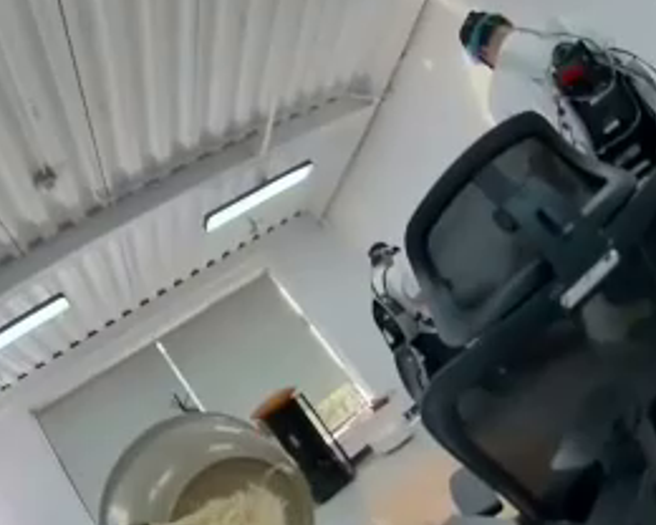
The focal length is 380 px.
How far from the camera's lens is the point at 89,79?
1686mm

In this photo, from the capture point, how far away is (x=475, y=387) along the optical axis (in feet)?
1.639

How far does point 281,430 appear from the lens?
11.642ft

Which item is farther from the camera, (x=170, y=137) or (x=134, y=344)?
(x=134, y=344)

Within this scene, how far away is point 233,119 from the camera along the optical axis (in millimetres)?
2927

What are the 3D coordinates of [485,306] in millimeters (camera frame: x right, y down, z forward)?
(202, 50, 512)

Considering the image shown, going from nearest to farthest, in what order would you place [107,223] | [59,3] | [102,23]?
[59,3], [102,23], [107,223]

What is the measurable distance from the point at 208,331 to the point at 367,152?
2679mm

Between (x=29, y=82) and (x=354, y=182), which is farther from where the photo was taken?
(x=354, y=182)

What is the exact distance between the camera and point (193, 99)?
2424 mm

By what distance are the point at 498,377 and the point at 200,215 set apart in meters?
3.365

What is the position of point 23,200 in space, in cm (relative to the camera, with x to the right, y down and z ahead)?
(-174.5, -46.7, 180.2)

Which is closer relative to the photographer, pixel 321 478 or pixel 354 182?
pixel 321 478

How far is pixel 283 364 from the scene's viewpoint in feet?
13.799

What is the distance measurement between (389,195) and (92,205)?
10.357 ft

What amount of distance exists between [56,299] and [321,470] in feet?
9.666

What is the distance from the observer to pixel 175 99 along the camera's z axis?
7.562 feet

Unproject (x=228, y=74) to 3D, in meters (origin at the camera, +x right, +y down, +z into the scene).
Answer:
(-0.589, -1.300, 2.511)

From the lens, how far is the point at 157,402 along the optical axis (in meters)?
3.526

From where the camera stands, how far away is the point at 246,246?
467.8cm

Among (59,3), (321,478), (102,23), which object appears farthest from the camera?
(321,478)

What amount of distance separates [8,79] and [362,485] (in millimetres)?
3985

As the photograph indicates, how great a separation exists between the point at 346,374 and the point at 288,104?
2860 millimetres
